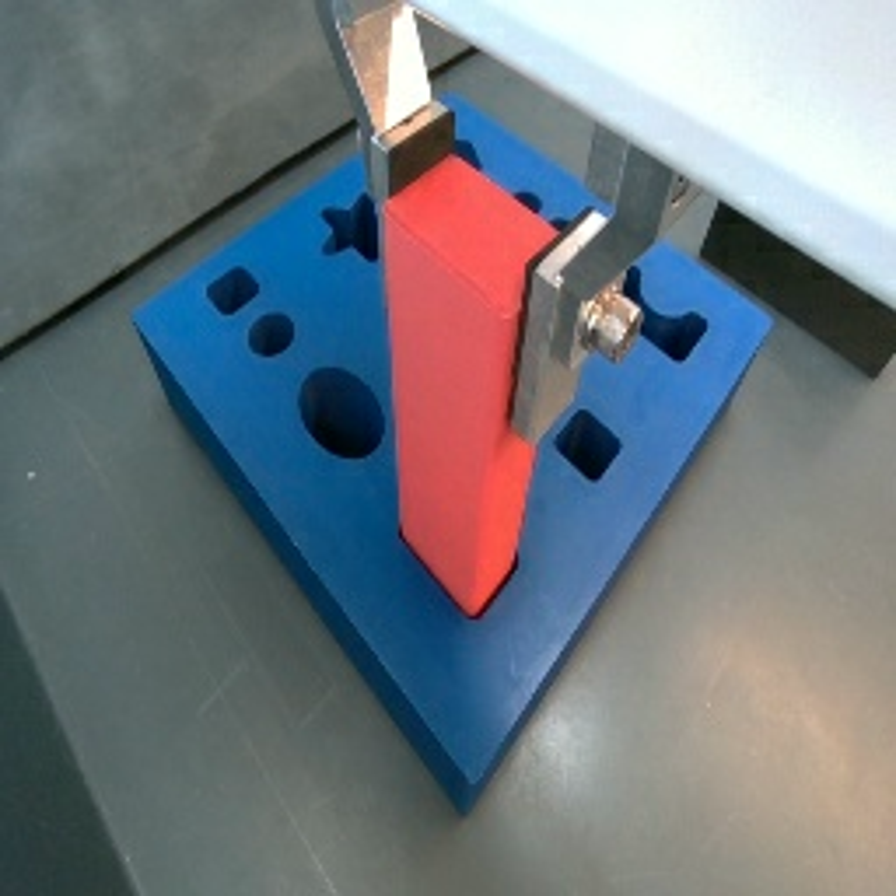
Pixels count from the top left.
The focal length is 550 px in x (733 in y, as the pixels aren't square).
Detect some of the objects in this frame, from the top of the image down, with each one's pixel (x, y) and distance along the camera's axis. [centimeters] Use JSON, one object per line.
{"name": "black block", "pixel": [848, 320], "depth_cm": 32.0}
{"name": "blue shape sorter board", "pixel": [274, 351], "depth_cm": 28.5}

